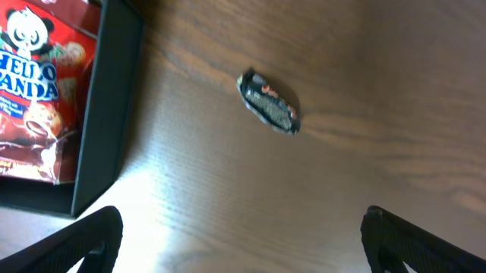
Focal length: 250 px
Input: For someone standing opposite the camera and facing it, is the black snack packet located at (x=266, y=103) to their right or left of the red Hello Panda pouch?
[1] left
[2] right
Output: [1] left
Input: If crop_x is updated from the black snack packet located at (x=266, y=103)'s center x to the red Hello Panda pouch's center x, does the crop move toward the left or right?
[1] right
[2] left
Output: [2] left
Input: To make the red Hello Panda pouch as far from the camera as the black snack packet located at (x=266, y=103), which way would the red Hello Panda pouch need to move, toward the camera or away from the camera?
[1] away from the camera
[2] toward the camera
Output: [1] away from the camera
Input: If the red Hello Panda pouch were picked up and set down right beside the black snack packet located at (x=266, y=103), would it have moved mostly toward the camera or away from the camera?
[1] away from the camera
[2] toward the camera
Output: [1] away from the camera
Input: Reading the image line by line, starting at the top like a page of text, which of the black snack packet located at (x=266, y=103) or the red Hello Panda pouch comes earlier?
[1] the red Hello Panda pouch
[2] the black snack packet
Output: [1] the red Hello Panda pouch
